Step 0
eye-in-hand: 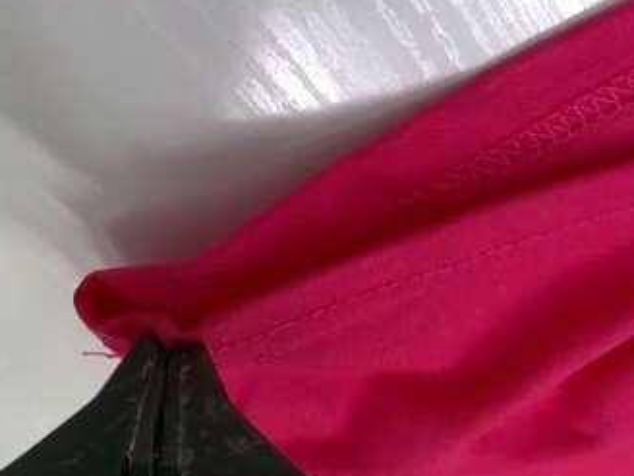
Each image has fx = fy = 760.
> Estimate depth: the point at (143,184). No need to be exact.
15 cm
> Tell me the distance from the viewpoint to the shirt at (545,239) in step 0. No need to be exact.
16 cm
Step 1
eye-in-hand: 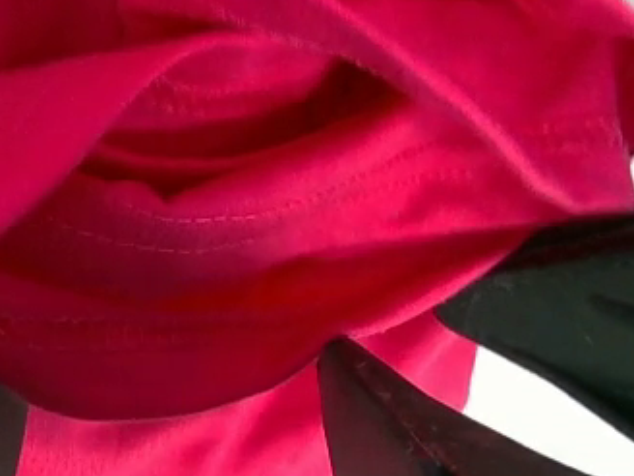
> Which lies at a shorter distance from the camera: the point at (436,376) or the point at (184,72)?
The point at (184,72)
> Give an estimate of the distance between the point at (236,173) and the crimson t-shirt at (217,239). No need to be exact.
1 cm
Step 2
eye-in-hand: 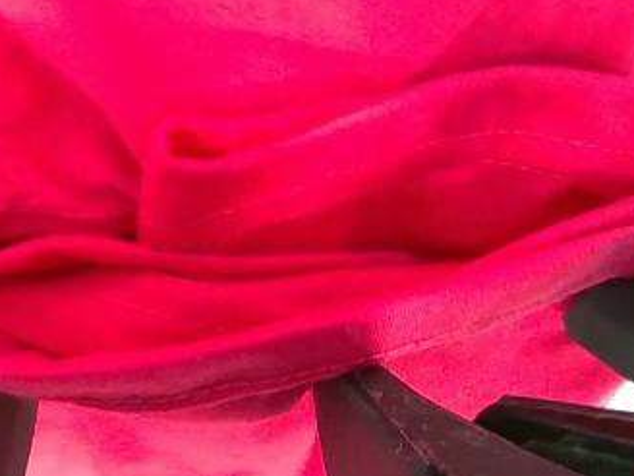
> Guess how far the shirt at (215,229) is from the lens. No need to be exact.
12 cm
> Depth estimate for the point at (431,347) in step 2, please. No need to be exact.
15 cm
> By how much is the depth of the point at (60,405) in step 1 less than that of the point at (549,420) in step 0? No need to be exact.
7 cm
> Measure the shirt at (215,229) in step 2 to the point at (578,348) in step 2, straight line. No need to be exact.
9 cm
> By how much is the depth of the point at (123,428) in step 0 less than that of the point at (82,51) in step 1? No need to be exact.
3 cm
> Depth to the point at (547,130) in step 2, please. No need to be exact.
14 cm
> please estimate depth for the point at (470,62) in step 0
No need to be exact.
14 cm
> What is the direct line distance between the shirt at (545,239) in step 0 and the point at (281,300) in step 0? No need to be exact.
5 cm
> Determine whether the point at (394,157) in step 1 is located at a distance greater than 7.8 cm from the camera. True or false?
True
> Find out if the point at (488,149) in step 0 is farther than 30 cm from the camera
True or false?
False
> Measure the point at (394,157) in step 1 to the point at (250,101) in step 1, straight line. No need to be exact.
3 cm
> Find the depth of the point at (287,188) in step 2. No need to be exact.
12 cm
